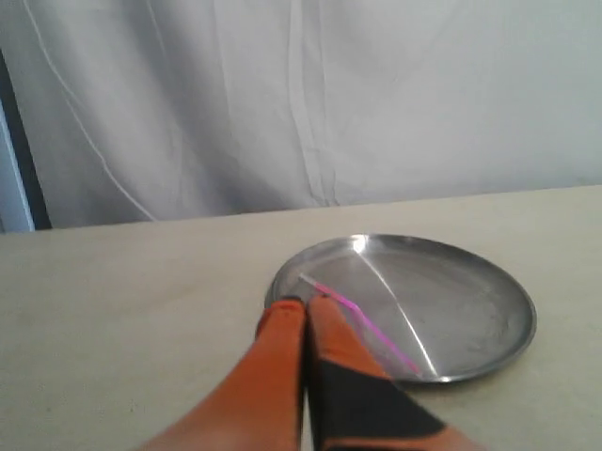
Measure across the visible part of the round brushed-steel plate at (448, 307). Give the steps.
Real span ≈ 24.7 cm
Edge pixels: (312, 246), (512, 359)
Span in the image = √((512 - 312)² + (359 - 246)²) = 230 px
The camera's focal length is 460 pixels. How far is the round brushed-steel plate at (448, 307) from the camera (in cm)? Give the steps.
Distance from the camera = focal length × real span / span in the image = 460 × 24.7 / 230 = 49.4 cm
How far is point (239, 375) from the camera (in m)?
0.079
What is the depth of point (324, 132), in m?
0.701
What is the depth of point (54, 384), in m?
0.372
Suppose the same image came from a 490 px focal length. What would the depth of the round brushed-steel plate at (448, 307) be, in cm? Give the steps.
Distance from the camera = focal length × real span / span in the image = 490 × 24.7 / 230 = 52.6 cm
